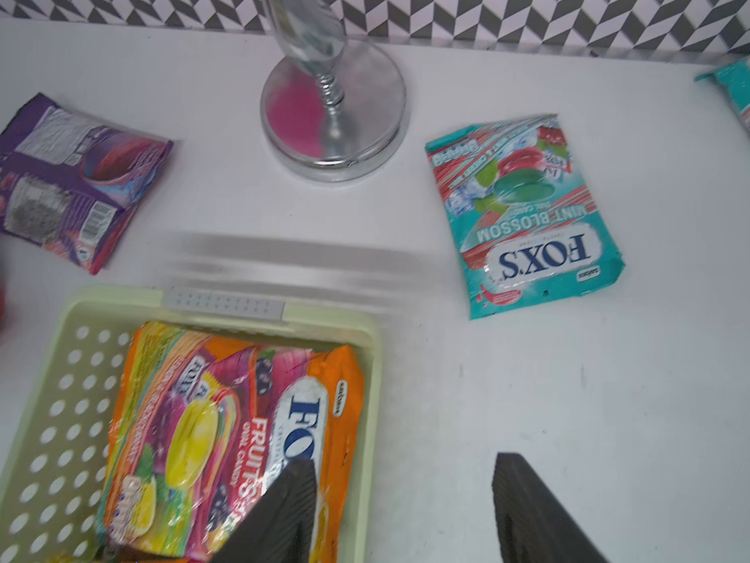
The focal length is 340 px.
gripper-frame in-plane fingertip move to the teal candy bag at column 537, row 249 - Right: 12.8cm and down: 2.2cm
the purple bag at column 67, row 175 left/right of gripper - Left
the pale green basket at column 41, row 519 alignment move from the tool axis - Left: 22.0cm and down: 13.8cm
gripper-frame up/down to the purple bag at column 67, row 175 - Up: 2.1cm
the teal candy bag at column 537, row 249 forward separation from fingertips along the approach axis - 20.2cm
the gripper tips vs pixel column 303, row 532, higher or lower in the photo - Higher
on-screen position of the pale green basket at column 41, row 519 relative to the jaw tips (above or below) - Below
